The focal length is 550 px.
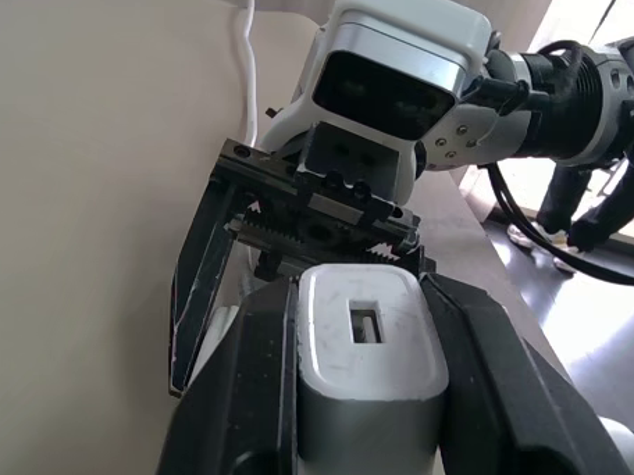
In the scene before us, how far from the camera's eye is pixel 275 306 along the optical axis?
83mm

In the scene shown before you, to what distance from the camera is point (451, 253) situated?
0.33m

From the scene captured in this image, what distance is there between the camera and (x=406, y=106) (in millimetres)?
164

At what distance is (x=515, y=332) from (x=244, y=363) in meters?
0.04

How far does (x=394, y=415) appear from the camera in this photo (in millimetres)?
74

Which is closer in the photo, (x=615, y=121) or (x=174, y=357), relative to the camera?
(x=174, y=357)

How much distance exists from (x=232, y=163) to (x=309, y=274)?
0.10 metres

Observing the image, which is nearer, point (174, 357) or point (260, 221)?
point (174, 357)

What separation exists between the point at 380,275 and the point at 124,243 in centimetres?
16.4

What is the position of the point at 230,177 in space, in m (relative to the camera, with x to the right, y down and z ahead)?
(-0.029, -0.020, 0.183)

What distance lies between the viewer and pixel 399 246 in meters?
0.19

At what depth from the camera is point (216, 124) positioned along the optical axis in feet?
1.16

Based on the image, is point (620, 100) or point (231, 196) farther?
point (620, 100)

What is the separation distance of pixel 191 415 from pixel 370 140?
148 mm

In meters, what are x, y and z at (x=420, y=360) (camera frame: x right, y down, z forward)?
(0.015, 0.018, 0.079)

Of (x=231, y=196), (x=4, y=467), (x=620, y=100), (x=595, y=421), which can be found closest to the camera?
(x=595, y=421)

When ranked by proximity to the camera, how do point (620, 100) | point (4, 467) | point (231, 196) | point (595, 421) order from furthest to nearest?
point (620, 100) → point (231, 196) → point (4, 467) → point (595, 421)

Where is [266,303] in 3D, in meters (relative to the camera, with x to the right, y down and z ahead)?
(-0.008, 0.010, 0.084)

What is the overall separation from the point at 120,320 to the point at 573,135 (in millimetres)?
241

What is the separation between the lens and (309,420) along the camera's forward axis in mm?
75

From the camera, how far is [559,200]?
0.33 metres

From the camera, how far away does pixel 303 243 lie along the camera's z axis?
0.629ft

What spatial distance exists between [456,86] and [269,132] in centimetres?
8.2
